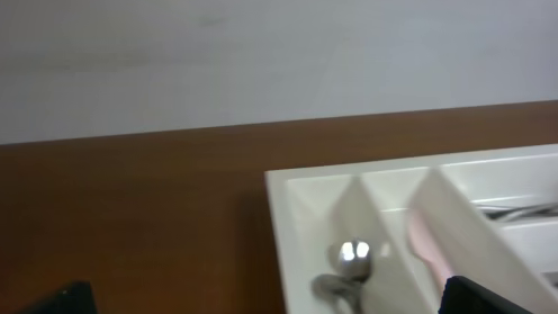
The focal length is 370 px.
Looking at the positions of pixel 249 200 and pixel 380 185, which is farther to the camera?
pixel 249 200

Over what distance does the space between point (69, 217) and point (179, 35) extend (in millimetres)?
303

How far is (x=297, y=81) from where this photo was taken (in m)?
0.602

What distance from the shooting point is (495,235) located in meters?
0.290

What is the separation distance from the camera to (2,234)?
0.391 metres

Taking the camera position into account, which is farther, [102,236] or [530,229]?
[102,236]

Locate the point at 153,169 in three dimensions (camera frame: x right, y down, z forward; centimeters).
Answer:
(-17.5, 1.7, 50.6)

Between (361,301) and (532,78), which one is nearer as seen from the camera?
(361,301)

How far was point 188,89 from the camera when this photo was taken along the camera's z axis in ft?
1.933

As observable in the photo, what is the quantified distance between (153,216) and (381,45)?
1.416 feet

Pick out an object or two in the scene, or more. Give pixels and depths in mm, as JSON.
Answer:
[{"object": "spoon", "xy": [350, 260], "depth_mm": 310}]

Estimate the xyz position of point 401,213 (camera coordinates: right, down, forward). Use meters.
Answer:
(0.130, 0.060, 0.390)

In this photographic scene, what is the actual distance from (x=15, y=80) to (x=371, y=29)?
0.558m

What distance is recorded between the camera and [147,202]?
43.7 cm

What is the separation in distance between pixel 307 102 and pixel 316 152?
0.125m

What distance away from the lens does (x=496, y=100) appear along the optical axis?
653 millimetres

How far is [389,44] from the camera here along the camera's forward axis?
590mm

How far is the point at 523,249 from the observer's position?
308 mm
